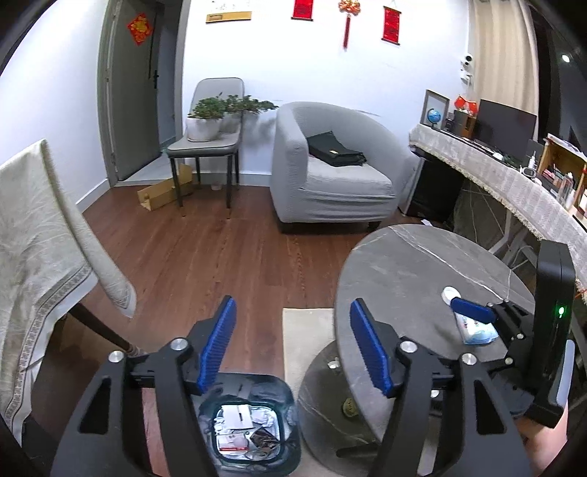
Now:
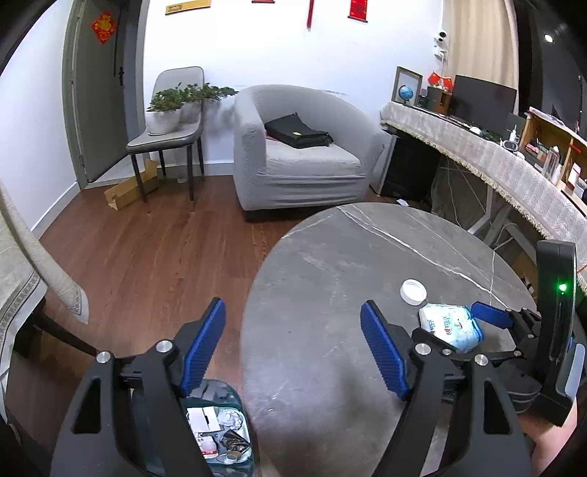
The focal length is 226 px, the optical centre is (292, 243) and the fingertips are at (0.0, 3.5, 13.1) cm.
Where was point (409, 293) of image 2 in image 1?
[448, 297]
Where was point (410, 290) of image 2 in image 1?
[449, 295]
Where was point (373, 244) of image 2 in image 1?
[419, 260]
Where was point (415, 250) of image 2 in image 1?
[450, 265]
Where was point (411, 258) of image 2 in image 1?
[447, 272]
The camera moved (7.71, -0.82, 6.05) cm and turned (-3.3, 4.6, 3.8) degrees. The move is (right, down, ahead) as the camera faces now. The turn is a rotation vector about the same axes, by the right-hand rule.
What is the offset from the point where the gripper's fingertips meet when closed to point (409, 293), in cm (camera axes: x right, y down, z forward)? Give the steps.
Same point in image 1: (448, 297)
Lens distortion: too large to triangulate
Estimated depth ~ 22.1 cm
Right of the camera ~ 13.0 cm
Down from the camera ~ 5.5 cm
Offset = (right, down, depth) - fingertips = (13.0, 5.5, 22.1) - (0.0, 3.5, 13.1) = (13.0, 2.0, 9.0) cm
Between the fingers? no
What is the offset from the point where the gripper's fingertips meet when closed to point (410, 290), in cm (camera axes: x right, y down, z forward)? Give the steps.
Same point in image 1: (449, 295)
Lens distortion: too large to triangulate
Estimated depth ~ 22.3 cm
Right of the camera ~ 13.1 cm
Down from the camera ~ 5.3 cm
Offset = (right, down, depth) - fingertips = (13.1, 5.3, 22.3) - (0.0, 3.5, 13.1) = (13.1, 1.8, 9.2) cm
Between the fingers? no
